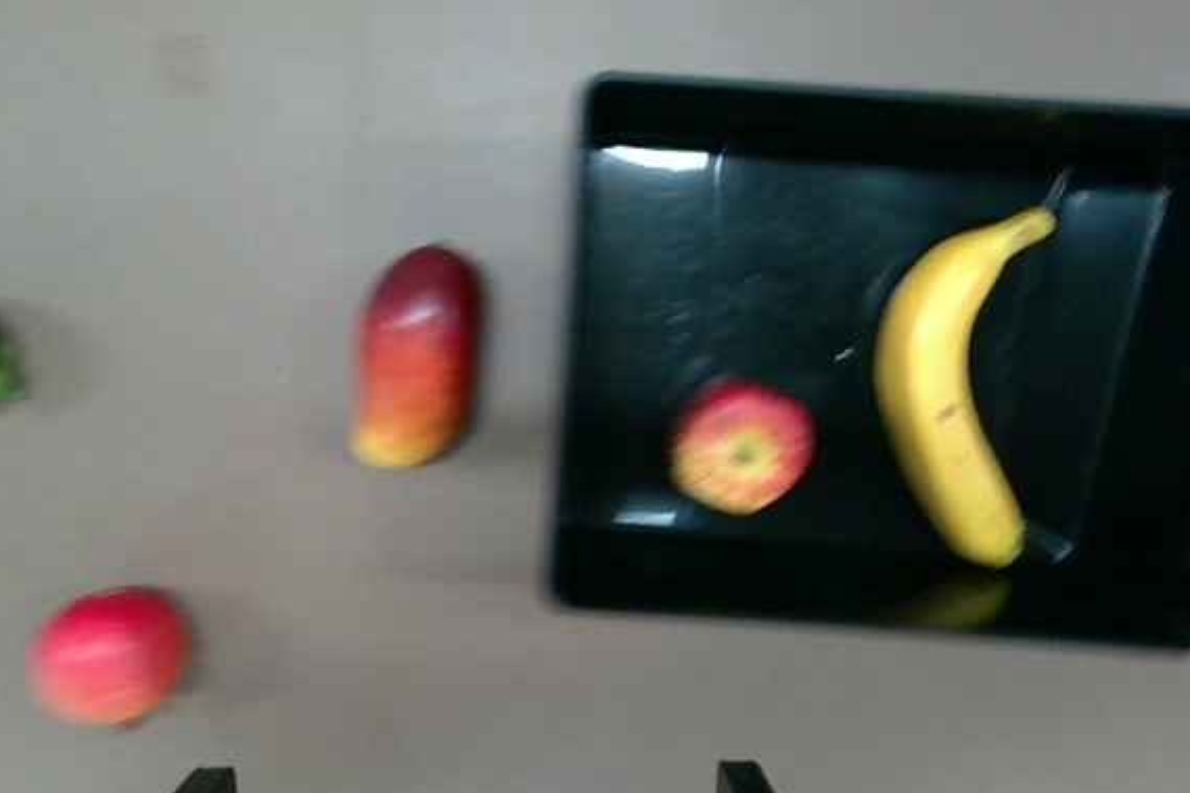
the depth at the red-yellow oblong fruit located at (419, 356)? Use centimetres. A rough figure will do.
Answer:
41 centimetres
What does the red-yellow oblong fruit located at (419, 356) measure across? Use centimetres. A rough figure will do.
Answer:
6 centimetres
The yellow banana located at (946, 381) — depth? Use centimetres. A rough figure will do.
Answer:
42 centimetres
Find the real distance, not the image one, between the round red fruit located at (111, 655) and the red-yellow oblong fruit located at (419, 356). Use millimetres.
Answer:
250 millimetres
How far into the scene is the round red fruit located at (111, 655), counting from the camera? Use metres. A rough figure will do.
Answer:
0.46 metres
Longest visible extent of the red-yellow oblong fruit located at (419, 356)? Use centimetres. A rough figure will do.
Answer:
12 centimetres
